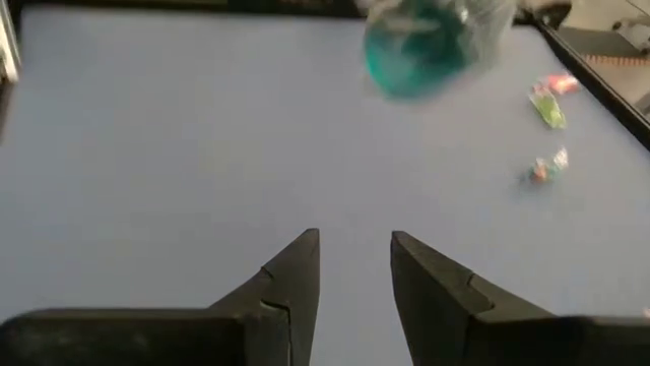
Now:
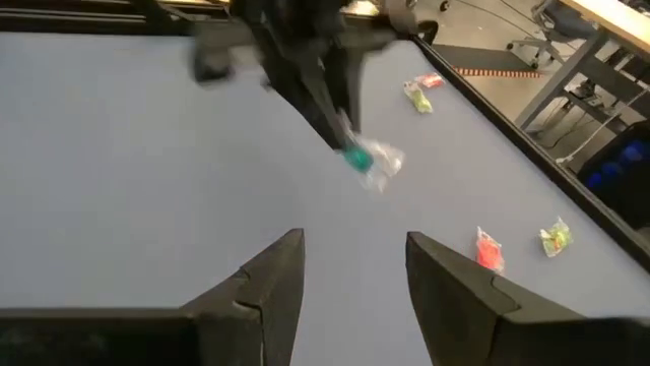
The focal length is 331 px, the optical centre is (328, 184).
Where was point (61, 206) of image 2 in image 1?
[123, 246]
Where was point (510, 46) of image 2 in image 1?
[617, 25]
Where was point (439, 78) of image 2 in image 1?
[573, 81]
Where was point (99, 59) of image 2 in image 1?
[174, 46]
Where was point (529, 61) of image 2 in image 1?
[639, 45]
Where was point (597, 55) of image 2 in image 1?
out of view
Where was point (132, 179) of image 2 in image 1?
[205, 210]
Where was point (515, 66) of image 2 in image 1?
[624, 51]
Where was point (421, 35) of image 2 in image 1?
[546, 19]
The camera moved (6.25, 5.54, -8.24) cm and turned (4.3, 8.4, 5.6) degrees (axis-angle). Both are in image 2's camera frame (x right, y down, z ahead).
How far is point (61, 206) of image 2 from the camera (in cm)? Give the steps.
Same point in image 1: (123, 246)
Lens distortion: small
Corrected for the turn = (123, 246) rotated by (-4.3, -8.4, -5.6) degrees = (53, 306)
Parallax in y = 306 − 206 = 100 px
Pixels from centre = 306 − 184 = 122 px
Depth = (focal length × move down − pixels from centre × move ahead) ÷ parallax = (331 × 5.54 − 122 × (-8.24)) ÷ 100 = (1833.74 − (-1005.28)) ÷ 100 = 2839.02 ÷ 100 = 28.4 cm
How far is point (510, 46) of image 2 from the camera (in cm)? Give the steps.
Same point in image 1: (617, 25)
Lens distortion: small
Corrected for the turn = (617, 25) rotated by (-4.3, -8.4, -5.6) degrees = (520, 47)
Parallax in x = 520 − 510 = 10 px
Pixels from centre = 520 − 328 = 192 px
Depth = (focal length × move right − pixels from centre × move ahead) ÷ parallax = (331 × 6.25 − 192 × (-8.24)) ÷ 10 = (2068.75 − (-1582.08)) ÷ 10 = 3650.83 ÷ 10 = 365.1 cm
